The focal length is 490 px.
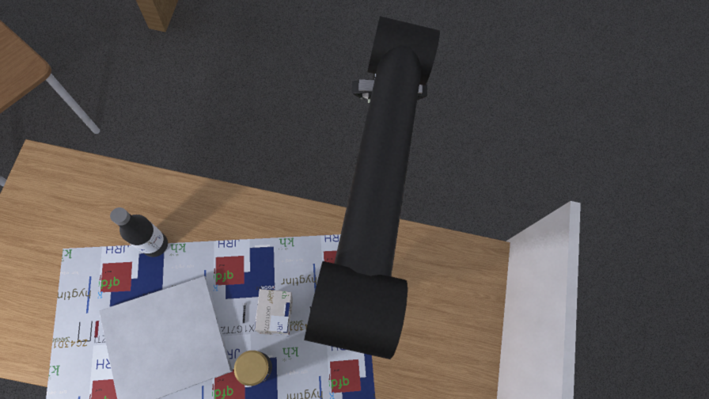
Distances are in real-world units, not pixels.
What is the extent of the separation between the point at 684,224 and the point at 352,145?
154.7cm

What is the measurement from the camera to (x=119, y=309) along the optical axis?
41.25 inches

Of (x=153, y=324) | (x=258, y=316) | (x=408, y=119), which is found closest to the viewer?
(x=408, y=119)

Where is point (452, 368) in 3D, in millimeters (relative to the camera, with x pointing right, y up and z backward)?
(220, -381, -1103)

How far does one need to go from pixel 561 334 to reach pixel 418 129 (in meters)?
1.49

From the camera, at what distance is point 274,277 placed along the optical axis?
44.51 inches

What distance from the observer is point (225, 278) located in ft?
3.67

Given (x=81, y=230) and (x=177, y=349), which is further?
(x=81, y=230)

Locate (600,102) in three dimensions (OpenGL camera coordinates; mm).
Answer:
(1198, 473, -2388)

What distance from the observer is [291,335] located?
109.3cm

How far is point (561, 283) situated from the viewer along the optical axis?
90.9 centimetres

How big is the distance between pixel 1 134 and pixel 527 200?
2266 millimetres

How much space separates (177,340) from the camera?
3.409 feet

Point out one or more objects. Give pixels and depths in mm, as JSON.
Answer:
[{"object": "can", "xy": [252, 367], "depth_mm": 950}, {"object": "box", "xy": [274, 312], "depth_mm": 982}, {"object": "bottle", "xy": [139, 233], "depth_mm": 977}]

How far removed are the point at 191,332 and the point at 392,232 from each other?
706 mm

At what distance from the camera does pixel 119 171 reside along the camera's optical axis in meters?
1.18

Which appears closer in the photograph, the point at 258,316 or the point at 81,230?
the point at 258,316

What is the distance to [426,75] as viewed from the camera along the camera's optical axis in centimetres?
67.5
